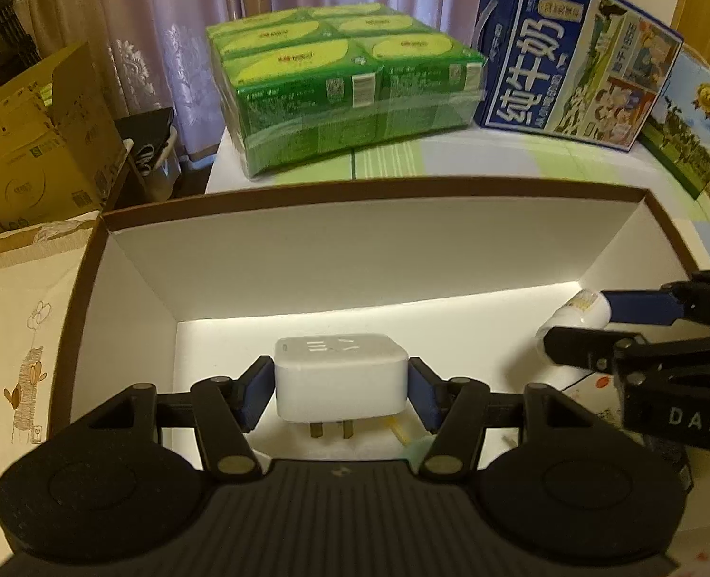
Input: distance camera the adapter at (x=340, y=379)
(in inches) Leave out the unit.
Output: 5
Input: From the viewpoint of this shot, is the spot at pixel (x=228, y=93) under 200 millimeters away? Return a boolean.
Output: false
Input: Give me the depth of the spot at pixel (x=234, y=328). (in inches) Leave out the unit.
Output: 9
